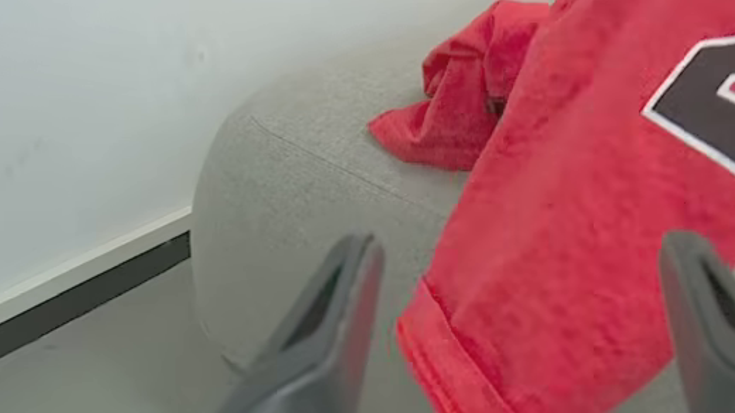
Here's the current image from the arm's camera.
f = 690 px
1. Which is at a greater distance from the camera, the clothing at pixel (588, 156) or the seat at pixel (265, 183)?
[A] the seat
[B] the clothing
[A]
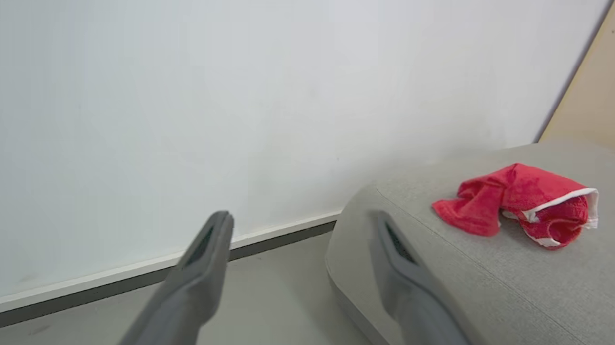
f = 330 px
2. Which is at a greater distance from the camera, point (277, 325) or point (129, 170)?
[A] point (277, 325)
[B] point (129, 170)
[A]
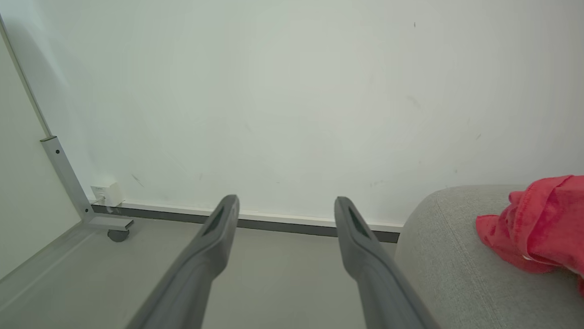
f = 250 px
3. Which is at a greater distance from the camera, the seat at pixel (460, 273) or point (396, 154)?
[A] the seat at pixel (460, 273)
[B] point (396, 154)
[B]
